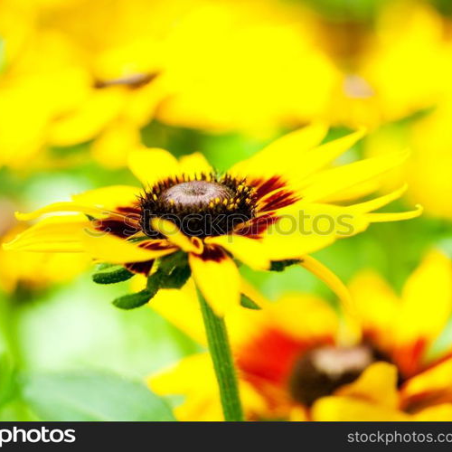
Prompt: What's the physical length of the flower disc florets at 198,204? Reply in plain English.
Response: It comes to about 0.022 m.

Prompt: What's the physical length of the yellow flower at 222,212? Reply in plain English.
Response: It comes to about 0.075 m.

Prompt: What's the z-distance of the flower stalk at 222,362 from the camera? Reply in plain English.
Response: Somewhere near 0.248 m.

Prompt: Work out how far the green leaf at 93,399 is from the camera's viewpoint. Reply in plain English.
Response: Roughly 0.280 m from the viewpoint.

Prompt: Hey, how wide's the flower stalk at 222,362? Reply in plain English.
Response: Something like 0.004 m.

Prompt: Do you know how wide the curved petal at 424,308 is? Reply in plain English.
Response: 0.011 m wide.

